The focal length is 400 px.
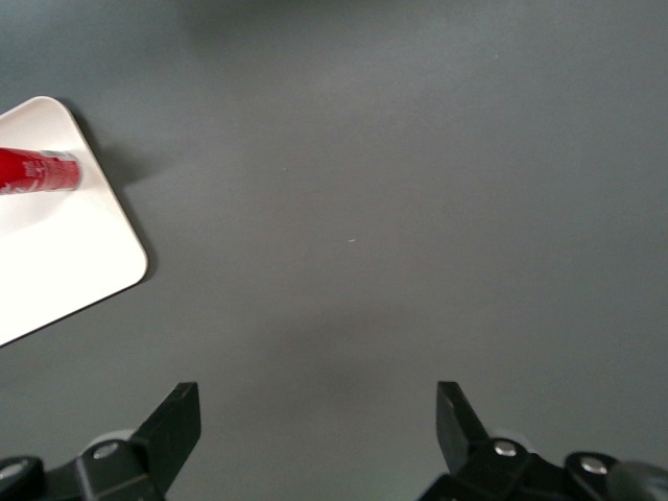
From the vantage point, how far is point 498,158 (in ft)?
1.650

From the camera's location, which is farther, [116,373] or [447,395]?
[116,373]

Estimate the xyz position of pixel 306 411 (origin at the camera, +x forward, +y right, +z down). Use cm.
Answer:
(58.3, -4.7, 23.4)

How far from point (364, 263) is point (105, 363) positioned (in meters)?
0.409

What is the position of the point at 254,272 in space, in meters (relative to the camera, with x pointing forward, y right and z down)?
(0.548, -0.115, 0.030)

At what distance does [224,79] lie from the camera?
0.503 metres

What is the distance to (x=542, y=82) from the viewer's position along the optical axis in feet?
1.588

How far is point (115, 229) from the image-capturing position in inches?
21.46

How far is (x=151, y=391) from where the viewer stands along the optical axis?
1.941ft

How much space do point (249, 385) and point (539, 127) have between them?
20.45 inches

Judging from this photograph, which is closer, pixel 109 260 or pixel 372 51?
pixel 372 51

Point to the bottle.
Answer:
[37, 172]

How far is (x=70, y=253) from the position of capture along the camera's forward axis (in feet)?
1.823

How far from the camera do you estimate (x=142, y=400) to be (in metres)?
0.595

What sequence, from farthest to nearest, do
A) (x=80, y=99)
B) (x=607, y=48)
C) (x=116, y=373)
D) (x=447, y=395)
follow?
(x=116, y=373), (x=80, y=99), (x=607, y=48), (x=447, y=395)

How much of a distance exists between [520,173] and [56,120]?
0.603 m

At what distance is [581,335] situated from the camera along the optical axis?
54.0cm

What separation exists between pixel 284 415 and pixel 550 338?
38.9 cm
